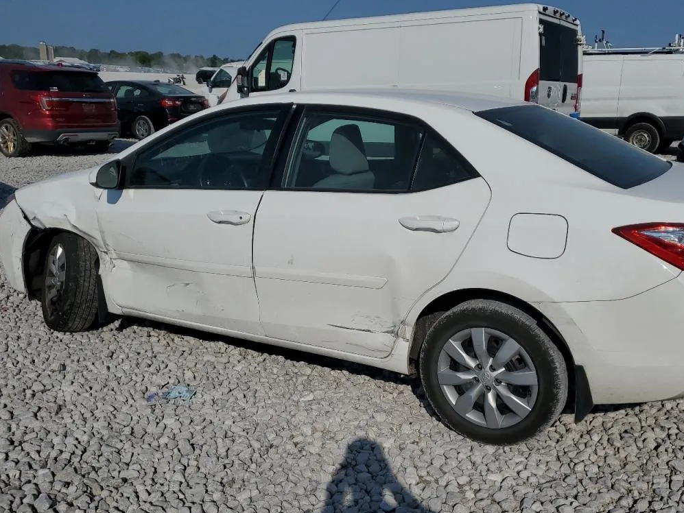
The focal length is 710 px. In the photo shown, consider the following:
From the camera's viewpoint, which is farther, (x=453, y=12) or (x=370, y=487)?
(x=453, y=12)

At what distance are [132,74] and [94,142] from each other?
2981 cm

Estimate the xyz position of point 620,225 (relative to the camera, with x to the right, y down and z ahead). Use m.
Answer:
(1.15, -0.13, 2.89)

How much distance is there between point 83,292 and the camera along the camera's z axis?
4.64 metres

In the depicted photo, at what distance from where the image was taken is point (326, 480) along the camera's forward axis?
317cm

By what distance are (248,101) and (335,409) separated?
1.80 m

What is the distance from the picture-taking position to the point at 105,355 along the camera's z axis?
14.9 ft

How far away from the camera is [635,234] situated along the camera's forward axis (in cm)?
286

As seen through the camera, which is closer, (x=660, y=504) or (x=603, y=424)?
(x=660, y=504)

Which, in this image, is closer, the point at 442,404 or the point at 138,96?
the point at 442,404

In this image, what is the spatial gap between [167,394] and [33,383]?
32.0 inches

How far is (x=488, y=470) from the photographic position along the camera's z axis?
3.21 m

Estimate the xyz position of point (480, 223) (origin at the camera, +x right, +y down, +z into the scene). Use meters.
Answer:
(0.62, -0.15, 3.16)

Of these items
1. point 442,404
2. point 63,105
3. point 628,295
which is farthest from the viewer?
point 63,105

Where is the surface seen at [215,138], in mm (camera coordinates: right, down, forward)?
(-741, -691, 4198)

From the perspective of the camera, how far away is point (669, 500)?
293 cm

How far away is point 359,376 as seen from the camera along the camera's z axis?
167 inches

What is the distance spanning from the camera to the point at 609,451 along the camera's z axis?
3339mm

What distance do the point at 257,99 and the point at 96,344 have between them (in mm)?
1980

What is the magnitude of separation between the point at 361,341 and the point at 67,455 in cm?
151

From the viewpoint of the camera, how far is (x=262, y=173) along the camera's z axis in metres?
3.86

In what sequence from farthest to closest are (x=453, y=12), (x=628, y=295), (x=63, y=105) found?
(x=63, y=105), (x=453, y=12), (x=628, y=295)

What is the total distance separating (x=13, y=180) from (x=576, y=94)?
900 cm
